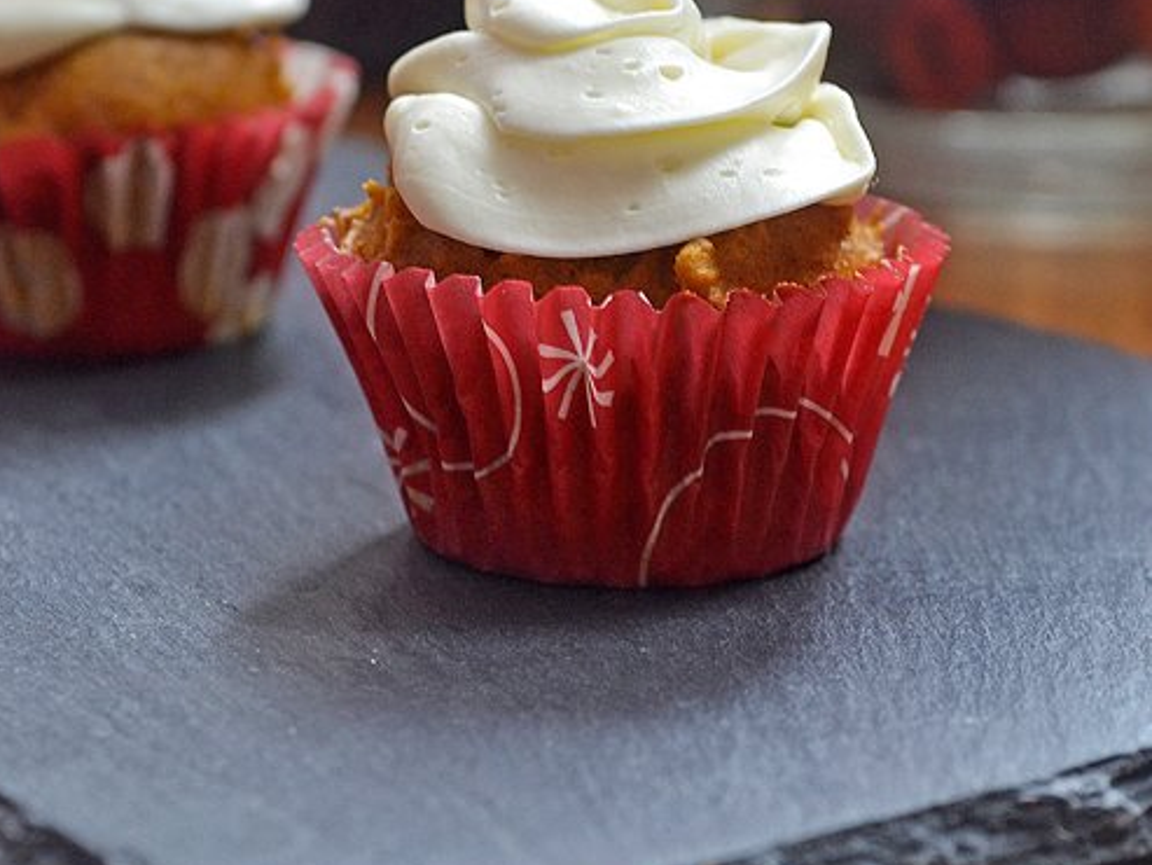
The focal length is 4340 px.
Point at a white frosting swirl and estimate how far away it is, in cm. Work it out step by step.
Location: (615, 113)
Edges: (386, 113), (858, 122)
Span in the image = √((858 - 386)² + (122 - 113)²) = 472 px
Real span ≈ 5.1 cm
Depth = focal length × real span / span in the image = 4340 × 5.1 / 472 = 46.9 cm
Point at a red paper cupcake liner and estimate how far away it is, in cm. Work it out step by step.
Location: (629, 410)
Edges: (372, 410), (886, 410)
Span in the image = 886 - 372 = 514 px
Real span ≈ 5.6 cm
Depth = focal length × real span / span in the image = 4340 × 5.6 / 514 = 47.3 cm
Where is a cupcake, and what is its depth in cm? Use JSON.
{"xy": [625, 284], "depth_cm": 46.5}
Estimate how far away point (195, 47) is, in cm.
56.3
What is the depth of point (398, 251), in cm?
47.6
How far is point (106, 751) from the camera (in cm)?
42.6
